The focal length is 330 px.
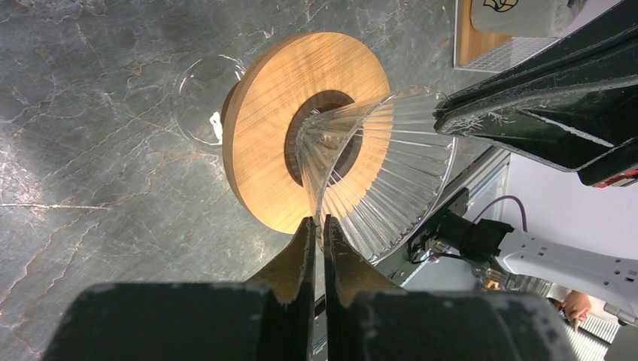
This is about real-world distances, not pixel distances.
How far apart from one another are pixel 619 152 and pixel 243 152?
178mm

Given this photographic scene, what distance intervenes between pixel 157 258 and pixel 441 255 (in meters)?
0.578

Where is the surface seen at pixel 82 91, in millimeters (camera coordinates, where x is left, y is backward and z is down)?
(169, -225, -63)

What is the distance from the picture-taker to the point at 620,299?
1.281ft

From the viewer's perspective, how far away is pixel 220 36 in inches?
10.71

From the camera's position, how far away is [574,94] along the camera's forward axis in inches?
5.19

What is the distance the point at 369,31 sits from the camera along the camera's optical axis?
1.233 ft

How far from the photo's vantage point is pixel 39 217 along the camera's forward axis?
234 mm

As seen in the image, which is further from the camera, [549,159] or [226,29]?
[226,29]

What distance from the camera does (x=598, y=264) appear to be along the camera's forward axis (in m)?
0.426

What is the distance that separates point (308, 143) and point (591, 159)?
14.3cm

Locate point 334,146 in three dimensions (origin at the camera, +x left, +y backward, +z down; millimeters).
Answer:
(-4, -137, -15)

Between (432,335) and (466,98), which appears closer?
(432,335)

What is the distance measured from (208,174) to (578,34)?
0.283 m

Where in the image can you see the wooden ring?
(262,128)

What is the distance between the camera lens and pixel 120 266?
0.284 metres

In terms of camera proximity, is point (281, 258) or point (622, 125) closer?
point (281, 258)

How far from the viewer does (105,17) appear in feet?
0.720
